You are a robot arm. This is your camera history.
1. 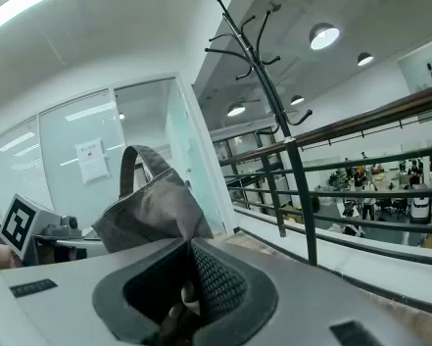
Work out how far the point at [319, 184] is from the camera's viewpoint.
approx. 22.3 feet
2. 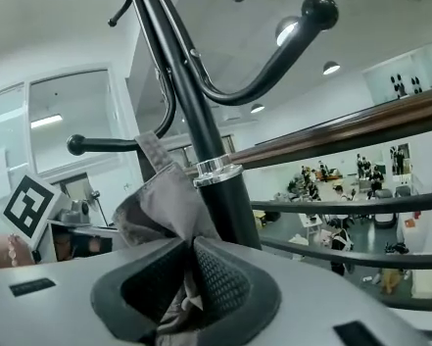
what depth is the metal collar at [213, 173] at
approx. 0.5 feet
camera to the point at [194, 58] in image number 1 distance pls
approx. 5.3 feet
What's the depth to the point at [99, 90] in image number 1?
approx. 4.5 feet
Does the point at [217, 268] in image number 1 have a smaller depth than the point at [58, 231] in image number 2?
yes
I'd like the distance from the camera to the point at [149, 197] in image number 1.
approx. 0.4 feet
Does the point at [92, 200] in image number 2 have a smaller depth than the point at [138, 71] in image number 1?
no
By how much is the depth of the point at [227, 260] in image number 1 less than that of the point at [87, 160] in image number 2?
9.6 feet
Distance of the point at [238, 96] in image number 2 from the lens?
approx. 0.3 feet
